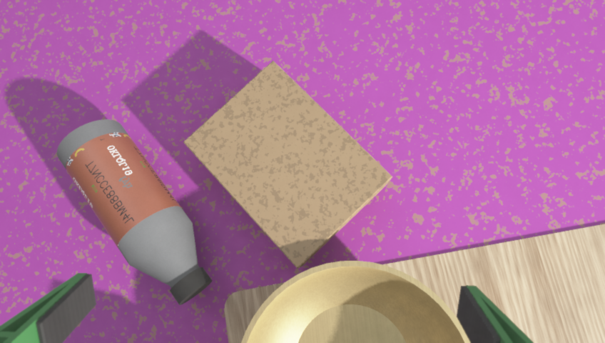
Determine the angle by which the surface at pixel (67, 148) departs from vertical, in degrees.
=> 70
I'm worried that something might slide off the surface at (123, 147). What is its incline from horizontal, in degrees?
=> 58
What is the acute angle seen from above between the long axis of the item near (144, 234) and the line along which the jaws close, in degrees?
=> 50
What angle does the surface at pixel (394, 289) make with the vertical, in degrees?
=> 35
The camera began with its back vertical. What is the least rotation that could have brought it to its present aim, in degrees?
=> 78
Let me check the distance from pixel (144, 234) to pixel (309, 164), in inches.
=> 5.3
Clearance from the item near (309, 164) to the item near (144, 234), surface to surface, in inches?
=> 1.4
